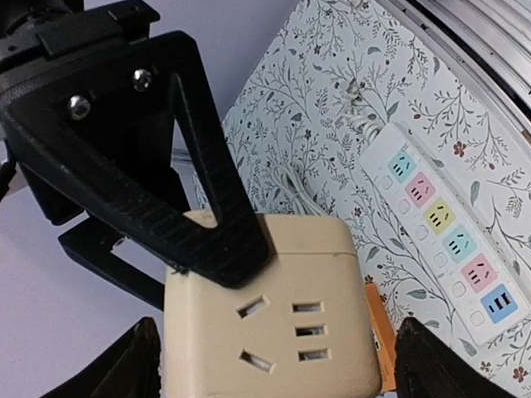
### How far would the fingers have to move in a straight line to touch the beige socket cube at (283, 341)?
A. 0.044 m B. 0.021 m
B. 0.021 m

